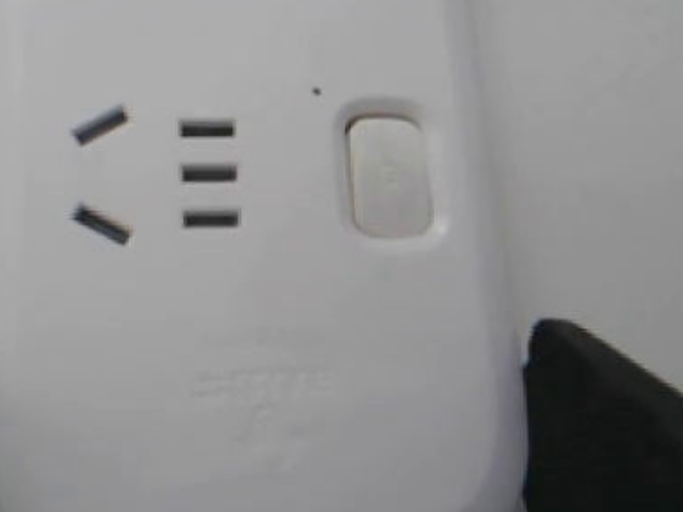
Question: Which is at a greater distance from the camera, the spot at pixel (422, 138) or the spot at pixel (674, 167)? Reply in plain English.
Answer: It's the spot at pixel (674, 167).

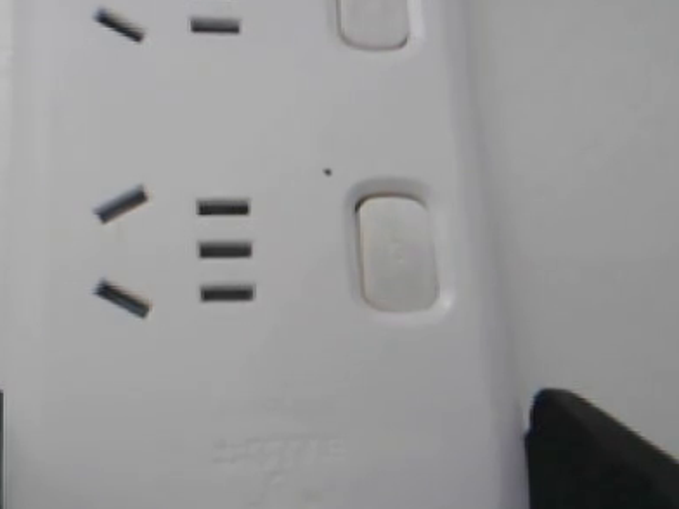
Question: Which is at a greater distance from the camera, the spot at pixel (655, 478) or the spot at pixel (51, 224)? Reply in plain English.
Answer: It's the spot at pixel (51, 224).

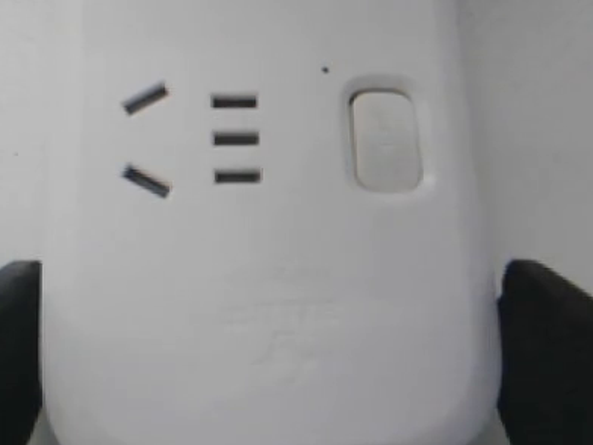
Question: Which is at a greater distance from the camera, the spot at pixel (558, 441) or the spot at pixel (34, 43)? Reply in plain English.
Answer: It's the spot at pixel (34, 43).

